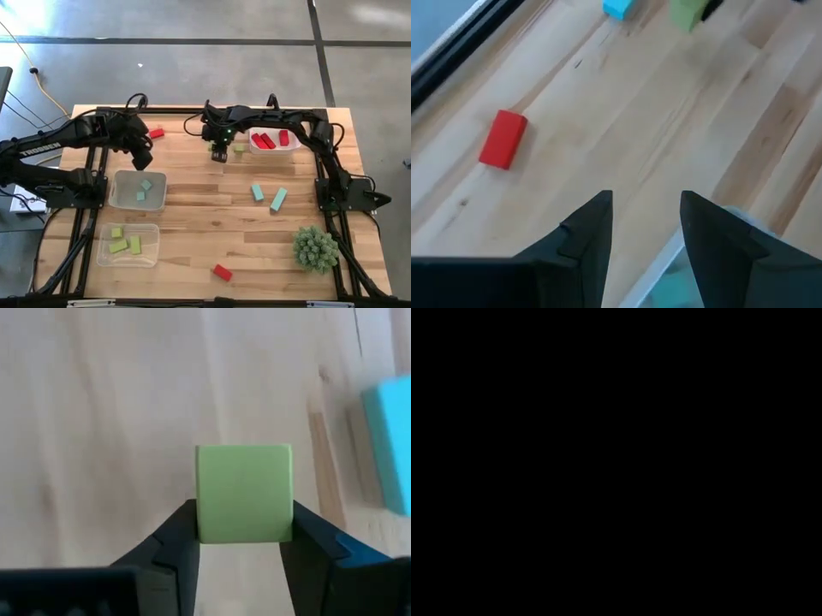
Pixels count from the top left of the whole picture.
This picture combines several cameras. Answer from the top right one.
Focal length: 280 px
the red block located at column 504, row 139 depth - 29cm
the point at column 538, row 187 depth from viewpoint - 29cm
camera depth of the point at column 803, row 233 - 28cm
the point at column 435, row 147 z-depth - 30cm
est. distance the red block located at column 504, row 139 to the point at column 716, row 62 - 25cm
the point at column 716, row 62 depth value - 33cm
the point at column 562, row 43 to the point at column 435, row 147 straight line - 18cm
